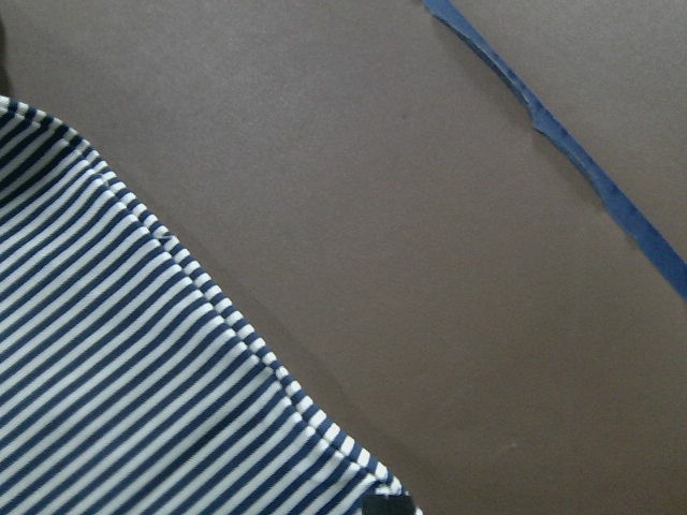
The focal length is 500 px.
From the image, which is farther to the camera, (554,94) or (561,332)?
(554,94)

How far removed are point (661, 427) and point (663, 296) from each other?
4.6 cm

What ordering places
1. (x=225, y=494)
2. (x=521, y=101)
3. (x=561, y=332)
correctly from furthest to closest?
(x=521, y=101), (x=561, y=332), (x=225, y=494)

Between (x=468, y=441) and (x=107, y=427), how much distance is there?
0.121 m

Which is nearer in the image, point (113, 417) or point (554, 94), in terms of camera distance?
point (113, 417)

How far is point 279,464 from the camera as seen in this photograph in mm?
161

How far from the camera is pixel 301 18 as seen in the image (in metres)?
0.211

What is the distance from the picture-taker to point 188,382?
16.7cm

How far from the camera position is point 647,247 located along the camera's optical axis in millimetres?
186

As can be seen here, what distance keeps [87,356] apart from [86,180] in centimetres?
6.5

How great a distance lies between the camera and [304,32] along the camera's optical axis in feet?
0.688

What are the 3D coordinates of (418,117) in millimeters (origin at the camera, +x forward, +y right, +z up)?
(200, 29, 56)

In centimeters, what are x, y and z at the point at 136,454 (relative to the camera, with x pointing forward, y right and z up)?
(16.1, -6.8, -6.5)

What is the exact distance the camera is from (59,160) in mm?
189

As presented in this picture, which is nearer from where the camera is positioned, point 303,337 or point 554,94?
point 303,337

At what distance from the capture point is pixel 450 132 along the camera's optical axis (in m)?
0.198

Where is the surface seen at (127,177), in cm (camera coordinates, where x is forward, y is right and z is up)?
(19.5, -8.5, 3.1)

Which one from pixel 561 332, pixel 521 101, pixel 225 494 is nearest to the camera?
pixel 225 494

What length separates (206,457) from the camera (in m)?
0.161

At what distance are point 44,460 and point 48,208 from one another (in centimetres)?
8.9

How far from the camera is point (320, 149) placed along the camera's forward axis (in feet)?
0.646

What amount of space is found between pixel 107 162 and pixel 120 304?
60 mm

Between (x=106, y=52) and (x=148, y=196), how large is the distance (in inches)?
2.72
